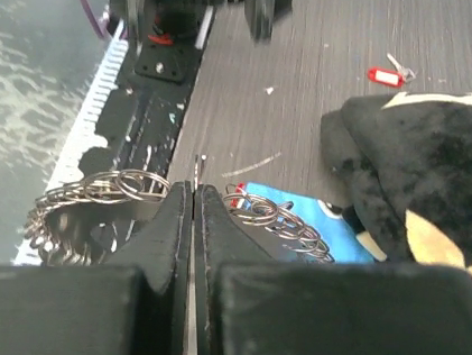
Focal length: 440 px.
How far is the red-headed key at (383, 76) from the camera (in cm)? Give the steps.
Physical span ~ 5.0 cm
Edges: (367, 72), (403, 81)
Apparent span = sqrt((403 - 367)**2 + (81 - 72)**2) = 37 px
Depth = focal length * physical span / apparent span = 440 * 5.0 / 37 = 59.5 cm
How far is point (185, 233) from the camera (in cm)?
10.0
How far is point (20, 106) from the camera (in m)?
0.565
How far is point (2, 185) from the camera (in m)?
0.508
